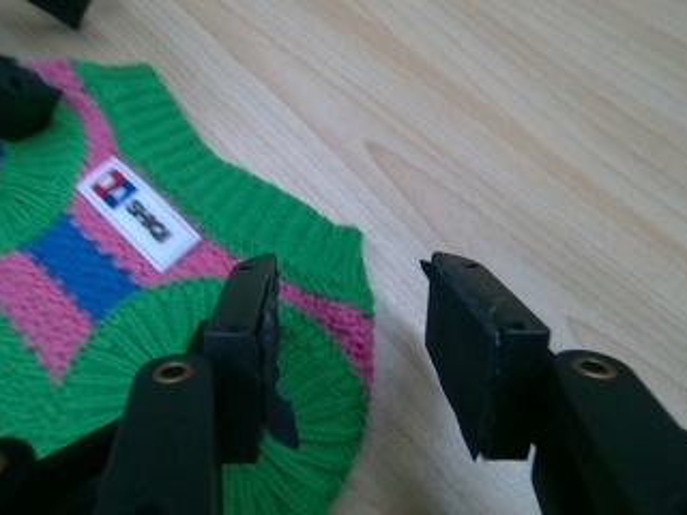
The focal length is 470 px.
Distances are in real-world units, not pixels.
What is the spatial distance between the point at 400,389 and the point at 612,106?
0.120 metres

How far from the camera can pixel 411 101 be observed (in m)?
0.158

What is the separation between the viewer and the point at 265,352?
74 mm

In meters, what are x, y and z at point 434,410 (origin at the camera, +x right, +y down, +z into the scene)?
(0.022, 0.038, 0.115)

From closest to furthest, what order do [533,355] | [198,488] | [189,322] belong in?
[198,488] → [533,355] → [189,322]

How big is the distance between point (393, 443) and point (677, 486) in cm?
7.0

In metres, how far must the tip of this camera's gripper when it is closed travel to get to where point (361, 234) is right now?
0.025

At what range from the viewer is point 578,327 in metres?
0.126

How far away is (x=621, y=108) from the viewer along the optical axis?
16.0 centimetres

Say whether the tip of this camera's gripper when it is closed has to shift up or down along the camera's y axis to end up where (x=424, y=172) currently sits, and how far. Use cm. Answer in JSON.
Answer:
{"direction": "up", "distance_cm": 3.3}

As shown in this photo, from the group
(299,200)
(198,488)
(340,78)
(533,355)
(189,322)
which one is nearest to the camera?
(198,488)

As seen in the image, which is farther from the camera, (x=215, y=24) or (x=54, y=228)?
(x=215, y=24)

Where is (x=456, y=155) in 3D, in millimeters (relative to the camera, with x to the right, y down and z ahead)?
(35, -32, 149)

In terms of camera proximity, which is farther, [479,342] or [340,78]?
[340,78]

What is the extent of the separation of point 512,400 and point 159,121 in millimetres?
120

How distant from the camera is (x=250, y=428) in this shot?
2.73 inches

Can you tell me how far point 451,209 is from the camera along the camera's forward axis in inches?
5.53

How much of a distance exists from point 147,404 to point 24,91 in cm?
11.0

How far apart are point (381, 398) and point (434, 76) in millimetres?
111

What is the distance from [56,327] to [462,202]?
0.364 ft

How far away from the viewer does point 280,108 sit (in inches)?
6.08

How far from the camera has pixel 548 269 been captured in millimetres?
133

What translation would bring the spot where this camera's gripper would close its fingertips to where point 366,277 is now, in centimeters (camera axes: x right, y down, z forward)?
(0.4, -0.1, 1.0)

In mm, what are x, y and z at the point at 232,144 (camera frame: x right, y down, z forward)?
(-35, -36, 147)

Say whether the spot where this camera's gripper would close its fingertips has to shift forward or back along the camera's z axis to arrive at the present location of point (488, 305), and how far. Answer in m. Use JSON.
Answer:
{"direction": "back", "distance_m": 0.038}

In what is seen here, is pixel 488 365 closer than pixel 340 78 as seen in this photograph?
Yes

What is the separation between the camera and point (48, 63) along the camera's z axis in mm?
147
